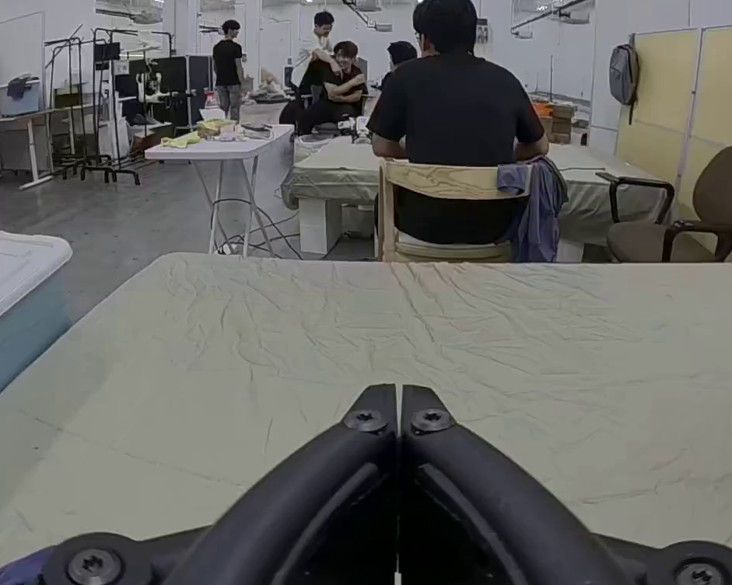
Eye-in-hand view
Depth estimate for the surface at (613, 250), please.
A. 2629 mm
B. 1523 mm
B

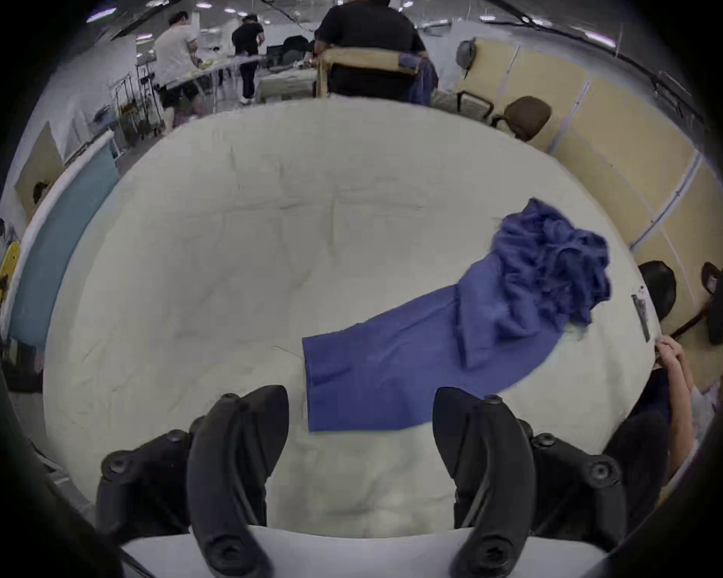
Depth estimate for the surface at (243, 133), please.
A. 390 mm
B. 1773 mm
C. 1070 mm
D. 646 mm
A

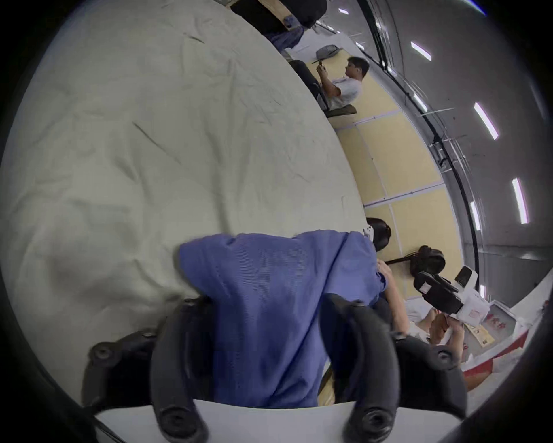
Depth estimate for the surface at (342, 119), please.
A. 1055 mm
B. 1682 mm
B

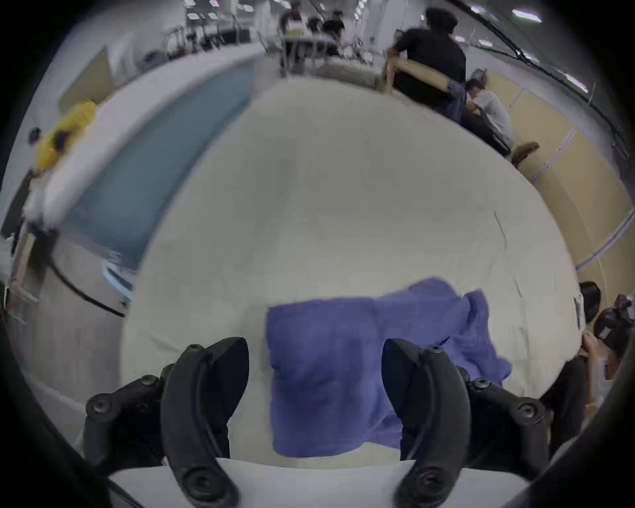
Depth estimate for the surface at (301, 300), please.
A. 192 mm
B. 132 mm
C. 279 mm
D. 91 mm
A

